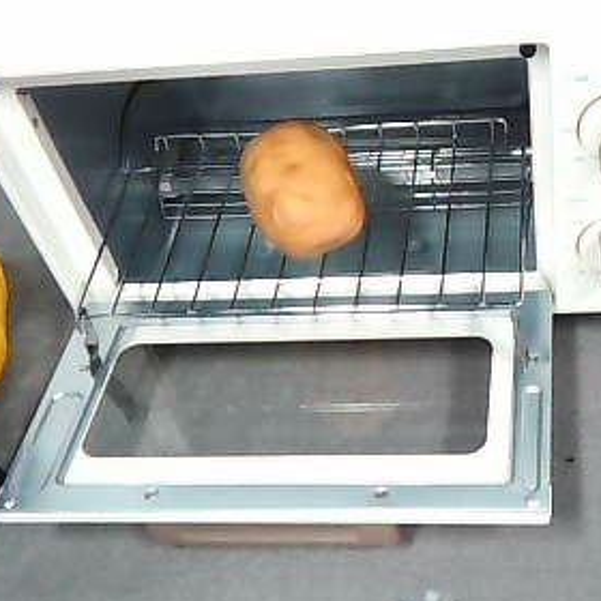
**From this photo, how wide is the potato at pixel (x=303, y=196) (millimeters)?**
~58mm

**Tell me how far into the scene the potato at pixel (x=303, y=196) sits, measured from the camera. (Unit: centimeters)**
~51.7cm

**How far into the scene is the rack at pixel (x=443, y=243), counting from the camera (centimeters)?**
~61.4cm

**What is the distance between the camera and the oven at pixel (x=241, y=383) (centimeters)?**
~60.0cm

